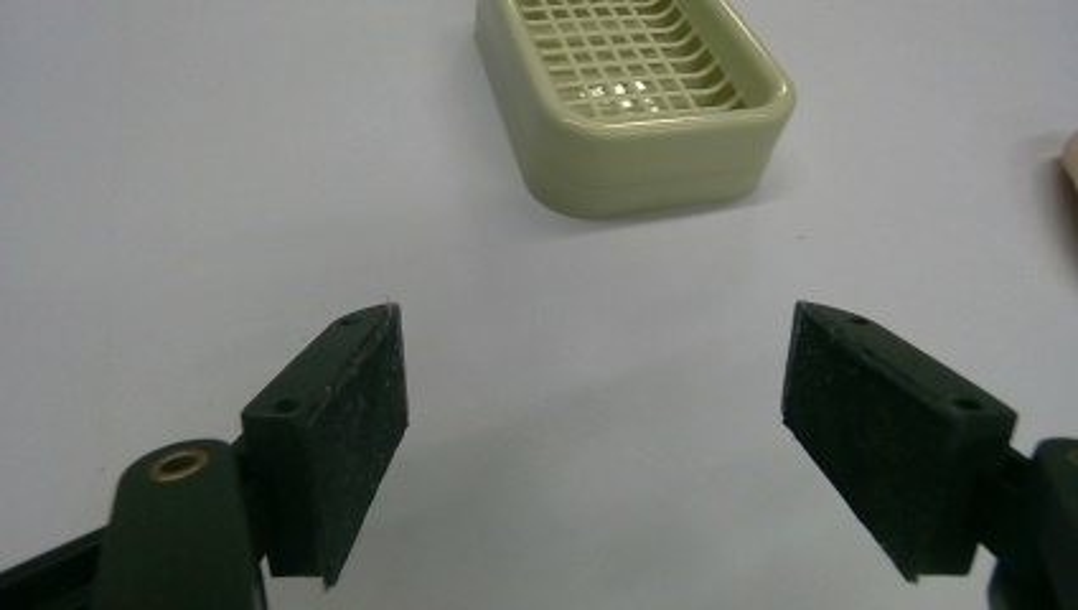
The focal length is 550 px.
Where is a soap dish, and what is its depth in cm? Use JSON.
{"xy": [641, 87], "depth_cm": 19.7}
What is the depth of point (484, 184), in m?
0.184
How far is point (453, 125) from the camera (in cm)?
19.8
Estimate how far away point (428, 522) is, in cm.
12.6
